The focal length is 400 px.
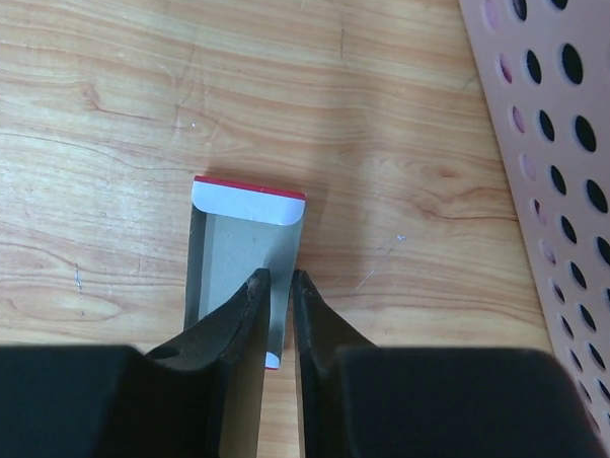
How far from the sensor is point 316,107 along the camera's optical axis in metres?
0.13

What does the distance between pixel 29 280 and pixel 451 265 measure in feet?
0.54

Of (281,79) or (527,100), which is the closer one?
(527,100)

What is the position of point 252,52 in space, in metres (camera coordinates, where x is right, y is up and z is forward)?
(-0.017, 0.058, 0.128)

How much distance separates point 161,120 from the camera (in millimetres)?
134

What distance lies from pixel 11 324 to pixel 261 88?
0.455 ft

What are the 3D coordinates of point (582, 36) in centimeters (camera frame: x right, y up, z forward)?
(5.1, 3.5, 7.2)

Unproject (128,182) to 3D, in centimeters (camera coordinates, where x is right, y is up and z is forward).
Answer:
(-6.4, 1.7, 14.0)

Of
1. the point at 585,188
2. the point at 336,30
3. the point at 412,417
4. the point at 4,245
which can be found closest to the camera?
the point at 412,417

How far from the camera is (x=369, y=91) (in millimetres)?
132

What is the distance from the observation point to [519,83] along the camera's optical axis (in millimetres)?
103

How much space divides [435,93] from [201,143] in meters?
0.08

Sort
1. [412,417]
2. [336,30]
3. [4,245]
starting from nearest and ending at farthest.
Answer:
[412,417]
[336,30]
[4,245]

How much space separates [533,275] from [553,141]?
0.223 ft

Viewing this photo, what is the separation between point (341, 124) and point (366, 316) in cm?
7.6

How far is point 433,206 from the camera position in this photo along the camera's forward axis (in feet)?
0.48

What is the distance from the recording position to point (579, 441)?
1.17 inches

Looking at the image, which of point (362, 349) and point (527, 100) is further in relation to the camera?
point (527, 100)

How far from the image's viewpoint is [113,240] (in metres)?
0.15

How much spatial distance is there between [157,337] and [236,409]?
4.07 inches

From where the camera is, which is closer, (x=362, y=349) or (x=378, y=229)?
(x=362, y=349)

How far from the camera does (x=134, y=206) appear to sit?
0.14 meters

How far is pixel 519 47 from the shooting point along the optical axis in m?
0.10
